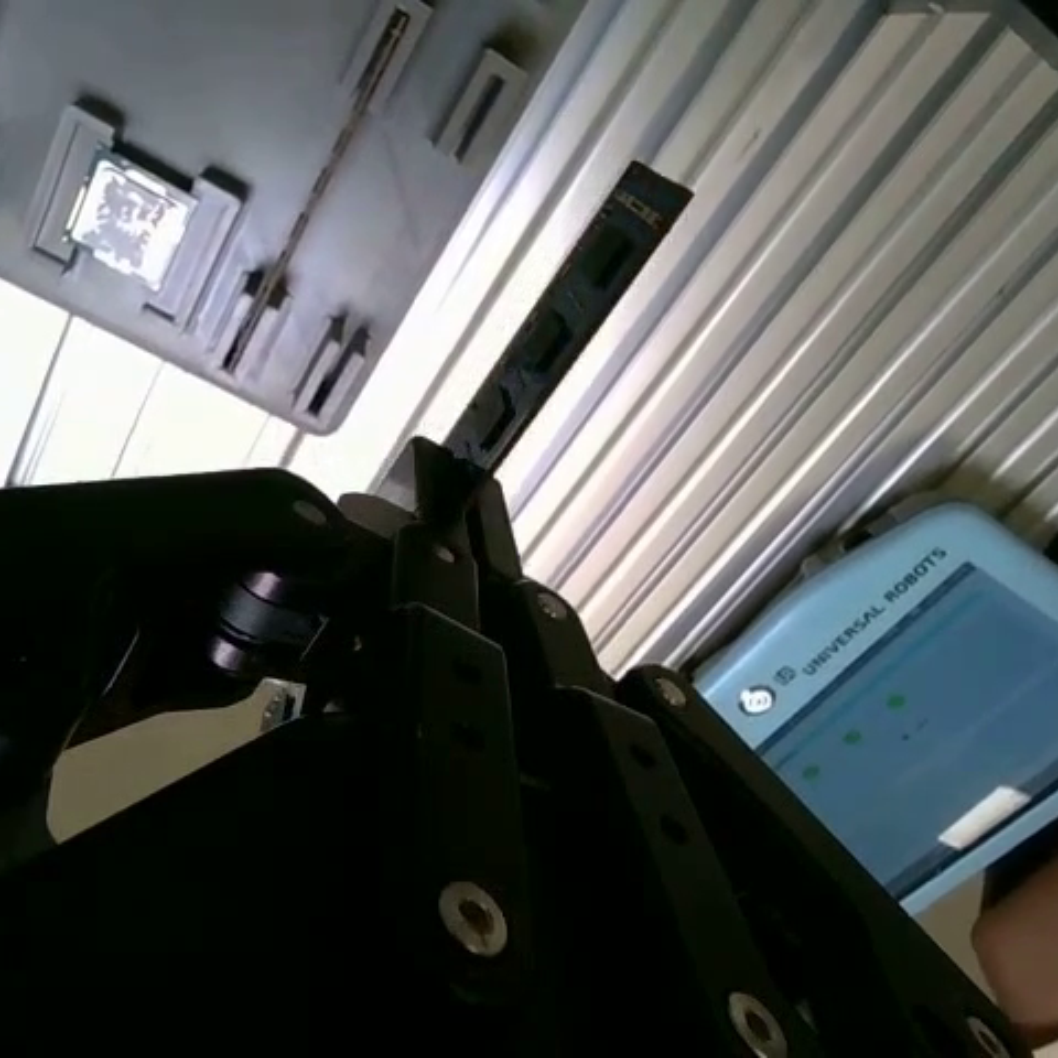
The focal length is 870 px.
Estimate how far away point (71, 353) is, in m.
0.351
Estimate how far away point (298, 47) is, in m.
0.290
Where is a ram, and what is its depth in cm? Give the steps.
Pixel: (563, 309)
Edge pixels: (471, 462), (663, 176)
Size in pixels = √((663 − 471)² + (462 − 176)²) = 344 px
Actual size ≈ 5.4 cm
Depth = focal length × actual size ÷ size in pixels = 870 × 5.4 ÷ 344 = 13.7 cm
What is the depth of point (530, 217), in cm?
32.7
